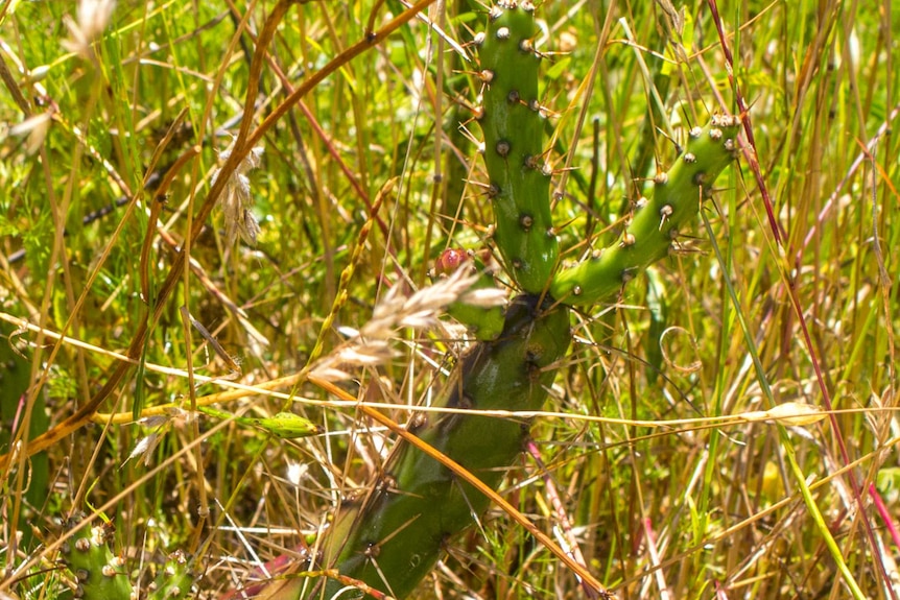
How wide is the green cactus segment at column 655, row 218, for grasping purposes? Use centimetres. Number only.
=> 1.8
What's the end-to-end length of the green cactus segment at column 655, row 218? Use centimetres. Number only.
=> 8.5
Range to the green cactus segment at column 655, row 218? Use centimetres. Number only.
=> 49.9
